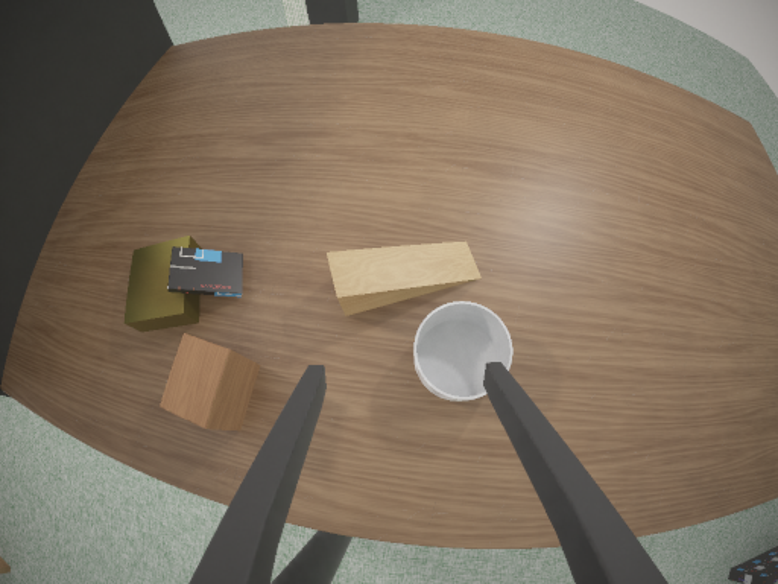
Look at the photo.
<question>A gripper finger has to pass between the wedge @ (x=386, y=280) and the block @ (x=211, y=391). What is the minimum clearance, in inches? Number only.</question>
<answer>4</answer>
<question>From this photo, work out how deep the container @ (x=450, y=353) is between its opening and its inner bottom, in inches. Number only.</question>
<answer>2</answer>
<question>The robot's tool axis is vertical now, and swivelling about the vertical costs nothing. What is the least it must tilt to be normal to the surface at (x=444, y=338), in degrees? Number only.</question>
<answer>0</answer>
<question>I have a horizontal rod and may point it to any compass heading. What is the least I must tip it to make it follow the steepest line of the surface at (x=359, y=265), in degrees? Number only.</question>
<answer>20</answer>
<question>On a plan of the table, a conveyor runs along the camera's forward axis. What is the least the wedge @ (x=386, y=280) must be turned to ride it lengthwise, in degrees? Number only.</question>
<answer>78</answer>
